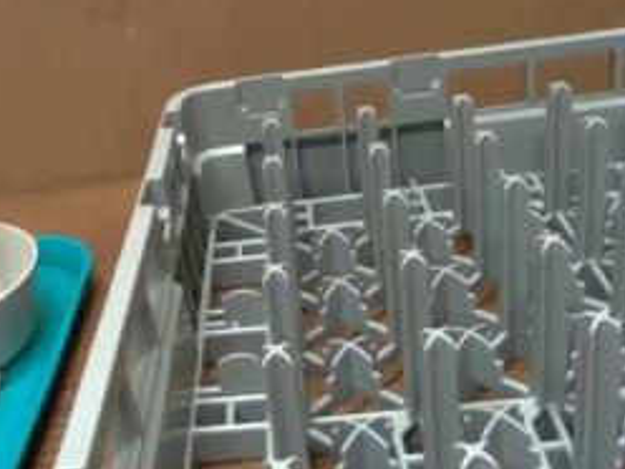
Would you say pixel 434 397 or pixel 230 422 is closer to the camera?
pixel 434 397

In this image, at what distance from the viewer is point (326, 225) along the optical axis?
0.494m

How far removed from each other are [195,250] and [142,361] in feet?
0.588

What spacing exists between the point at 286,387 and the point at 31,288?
0.210 meters

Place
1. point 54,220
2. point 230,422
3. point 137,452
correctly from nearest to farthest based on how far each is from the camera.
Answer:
point 137,452 → point 230,422 → point 54,220

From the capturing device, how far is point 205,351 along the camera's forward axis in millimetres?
408

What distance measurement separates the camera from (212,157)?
49.1 cm

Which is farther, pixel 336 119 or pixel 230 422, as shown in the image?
pixel 336 119

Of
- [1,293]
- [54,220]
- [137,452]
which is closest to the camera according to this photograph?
[137,452]

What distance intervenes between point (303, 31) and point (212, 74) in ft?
0.244

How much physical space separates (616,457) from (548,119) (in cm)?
23.0

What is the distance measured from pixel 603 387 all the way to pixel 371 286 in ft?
0.628

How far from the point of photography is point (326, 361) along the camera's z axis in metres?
0.397

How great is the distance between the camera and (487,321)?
40.7cm

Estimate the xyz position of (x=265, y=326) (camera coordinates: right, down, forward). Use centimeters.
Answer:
(-2.5, 4.6, 41.9)

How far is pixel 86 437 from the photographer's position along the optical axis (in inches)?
8.37

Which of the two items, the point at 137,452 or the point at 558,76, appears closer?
the point at 137,452

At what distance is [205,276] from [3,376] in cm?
11.9

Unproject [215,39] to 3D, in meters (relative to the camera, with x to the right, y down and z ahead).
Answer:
(-0.072, -0.143, 0.587)

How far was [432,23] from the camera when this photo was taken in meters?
0.584

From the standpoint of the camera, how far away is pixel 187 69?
598mm

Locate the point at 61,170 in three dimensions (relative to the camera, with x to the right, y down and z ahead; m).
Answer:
(-0.202, -0.052, 0.640)

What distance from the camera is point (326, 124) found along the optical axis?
509 millimetres
